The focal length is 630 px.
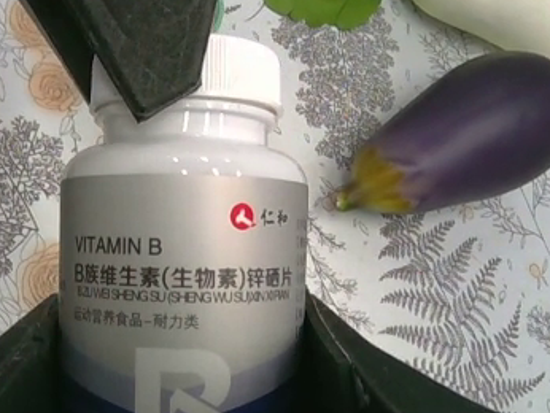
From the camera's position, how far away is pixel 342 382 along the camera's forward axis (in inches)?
3.99

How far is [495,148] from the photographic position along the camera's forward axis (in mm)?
344

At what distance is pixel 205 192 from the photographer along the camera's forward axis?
0.345ft

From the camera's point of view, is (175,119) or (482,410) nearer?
(482,410)

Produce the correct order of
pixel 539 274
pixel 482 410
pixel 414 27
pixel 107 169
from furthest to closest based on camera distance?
pixel 414 27 → pixel 539 274 → pixel 107 169 → pixel 482 410

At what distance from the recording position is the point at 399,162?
33.4 centimetres

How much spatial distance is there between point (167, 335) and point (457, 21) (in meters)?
0.381

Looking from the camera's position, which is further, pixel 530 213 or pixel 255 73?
pixel 530 213

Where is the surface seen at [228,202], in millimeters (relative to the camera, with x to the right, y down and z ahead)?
(-8, -1, 107)

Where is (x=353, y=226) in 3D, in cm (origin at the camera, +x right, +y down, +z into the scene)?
(4.4, 1.2, 36.7)

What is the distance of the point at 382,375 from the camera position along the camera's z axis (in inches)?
3.79

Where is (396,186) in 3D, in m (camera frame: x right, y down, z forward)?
(0.062, -0.010, 0.335)

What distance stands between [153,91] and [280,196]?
0.096ft

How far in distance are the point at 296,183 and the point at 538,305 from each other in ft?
1.085

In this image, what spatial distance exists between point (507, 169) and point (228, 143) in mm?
274

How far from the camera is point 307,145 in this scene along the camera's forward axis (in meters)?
0.373

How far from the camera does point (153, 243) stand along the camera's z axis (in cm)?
10.4

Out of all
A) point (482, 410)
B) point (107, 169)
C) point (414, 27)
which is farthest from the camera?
point (414, 27)

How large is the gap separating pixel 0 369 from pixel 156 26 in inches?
2.39

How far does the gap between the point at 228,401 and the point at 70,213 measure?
44mm

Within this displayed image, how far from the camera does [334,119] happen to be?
0.387 meters

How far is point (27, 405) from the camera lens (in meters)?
0.097

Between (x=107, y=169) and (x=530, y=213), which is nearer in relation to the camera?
(x=107, y=169)
